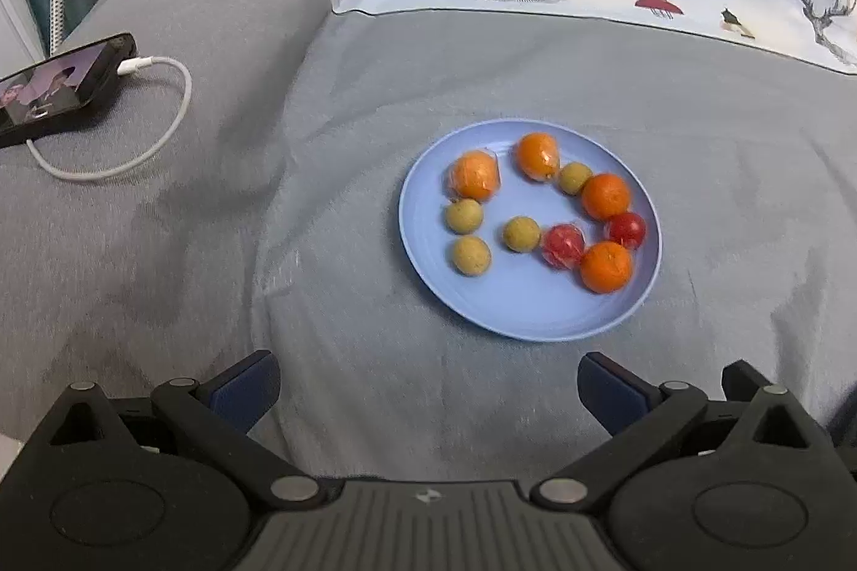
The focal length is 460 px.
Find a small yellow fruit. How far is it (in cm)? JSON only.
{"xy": [463, 216], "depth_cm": 33.3}
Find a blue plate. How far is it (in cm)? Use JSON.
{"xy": [522, 299], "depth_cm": 31.4}
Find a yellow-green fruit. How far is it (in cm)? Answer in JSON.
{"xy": [522, 235], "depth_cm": 32.4}
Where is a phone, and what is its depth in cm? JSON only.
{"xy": [67, 91], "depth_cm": 19.2}
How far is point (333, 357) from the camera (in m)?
0.29
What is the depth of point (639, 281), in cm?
30.7
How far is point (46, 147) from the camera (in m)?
0.18
